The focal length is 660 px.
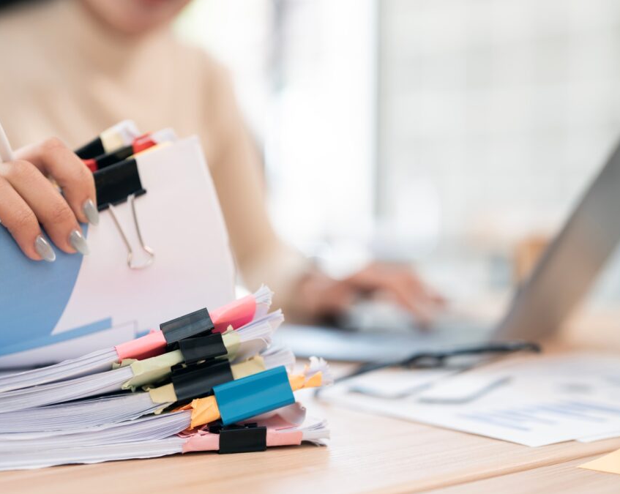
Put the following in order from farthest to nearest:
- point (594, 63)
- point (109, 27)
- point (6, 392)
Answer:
point (594, 63), point (109, 27), point (6, 392)

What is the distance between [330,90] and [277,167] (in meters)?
0.66

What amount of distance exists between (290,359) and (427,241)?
358 cm

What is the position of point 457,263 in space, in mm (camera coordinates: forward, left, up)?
(4246, -953, -104)

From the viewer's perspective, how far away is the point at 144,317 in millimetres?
441

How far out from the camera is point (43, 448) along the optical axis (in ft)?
1.25

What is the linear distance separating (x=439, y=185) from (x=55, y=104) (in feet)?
11.6

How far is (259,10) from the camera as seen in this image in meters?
4.66

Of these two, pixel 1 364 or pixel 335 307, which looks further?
pixel 335 307

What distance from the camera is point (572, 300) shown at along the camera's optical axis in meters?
0.91

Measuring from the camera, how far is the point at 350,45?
4.69m

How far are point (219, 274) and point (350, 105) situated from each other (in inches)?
173

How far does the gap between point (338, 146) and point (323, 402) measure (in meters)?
4.30

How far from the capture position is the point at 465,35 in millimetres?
4182

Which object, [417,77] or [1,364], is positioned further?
[417,77]

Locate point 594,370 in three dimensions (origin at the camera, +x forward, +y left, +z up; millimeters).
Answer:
(693, -299, -130)

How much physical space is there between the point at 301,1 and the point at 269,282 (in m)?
3.81

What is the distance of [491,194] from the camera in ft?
13.4

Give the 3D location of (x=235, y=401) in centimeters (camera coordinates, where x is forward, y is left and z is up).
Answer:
(40, 4, -9)

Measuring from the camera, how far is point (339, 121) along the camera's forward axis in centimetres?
469

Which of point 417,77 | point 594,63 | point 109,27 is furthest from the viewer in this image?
point 417,77

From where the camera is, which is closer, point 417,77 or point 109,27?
point 109,27

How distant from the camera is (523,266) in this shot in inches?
73.3
